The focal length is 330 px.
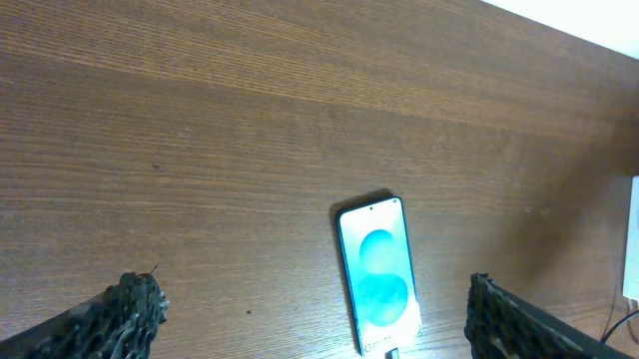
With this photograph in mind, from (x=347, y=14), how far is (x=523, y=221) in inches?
13.60

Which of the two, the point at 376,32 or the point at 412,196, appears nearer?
the point at 376,32

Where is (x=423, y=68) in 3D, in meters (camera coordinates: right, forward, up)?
(0.112, 0.350, 0.121)

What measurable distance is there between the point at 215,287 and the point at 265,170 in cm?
10.7

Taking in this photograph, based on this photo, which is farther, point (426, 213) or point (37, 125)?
point (426, 213)

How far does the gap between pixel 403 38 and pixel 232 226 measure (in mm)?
256

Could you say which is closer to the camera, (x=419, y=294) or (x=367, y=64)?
(x=367, y=64)

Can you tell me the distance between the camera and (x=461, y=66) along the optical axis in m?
0.372

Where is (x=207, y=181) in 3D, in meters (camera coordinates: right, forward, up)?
(-0.092, 0.264, -0.001)

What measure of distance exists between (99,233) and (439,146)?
331mm

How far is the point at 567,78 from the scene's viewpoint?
0.455 metres

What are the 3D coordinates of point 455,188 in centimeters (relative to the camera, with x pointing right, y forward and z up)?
(15.7, 37.5, -1.0)

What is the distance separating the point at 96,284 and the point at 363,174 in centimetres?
24.0

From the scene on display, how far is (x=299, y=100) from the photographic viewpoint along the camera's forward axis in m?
0.293

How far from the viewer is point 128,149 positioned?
9.45 inches

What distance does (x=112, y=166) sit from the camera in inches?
9.30

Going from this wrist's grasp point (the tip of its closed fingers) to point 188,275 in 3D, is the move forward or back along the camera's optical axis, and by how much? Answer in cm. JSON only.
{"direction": "forward", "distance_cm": 16.5}

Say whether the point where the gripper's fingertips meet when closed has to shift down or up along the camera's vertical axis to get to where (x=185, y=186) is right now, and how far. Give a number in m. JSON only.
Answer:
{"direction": "up", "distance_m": 0.028}

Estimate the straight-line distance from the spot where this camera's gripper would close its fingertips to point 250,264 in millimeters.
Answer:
198

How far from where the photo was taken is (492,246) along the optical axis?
0.405 meters

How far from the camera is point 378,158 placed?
0.330 metres

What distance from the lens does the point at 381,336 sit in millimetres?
330

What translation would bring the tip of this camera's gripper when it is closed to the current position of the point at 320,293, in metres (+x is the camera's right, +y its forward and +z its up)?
(0.002, 0.214, -0.074)

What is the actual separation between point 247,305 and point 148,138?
0.160m

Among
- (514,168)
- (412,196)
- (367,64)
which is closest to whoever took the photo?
(367,64)

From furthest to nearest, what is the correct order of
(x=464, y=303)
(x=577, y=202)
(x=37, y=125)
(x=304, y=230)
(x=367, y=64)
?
1. (x=577, y=202)
2. (x=464, y=303)
3. (x=367, y=64)
4. (x=304, y=230)
5. (x=37, y=125)

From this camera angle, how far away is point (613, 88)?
19.82 inches
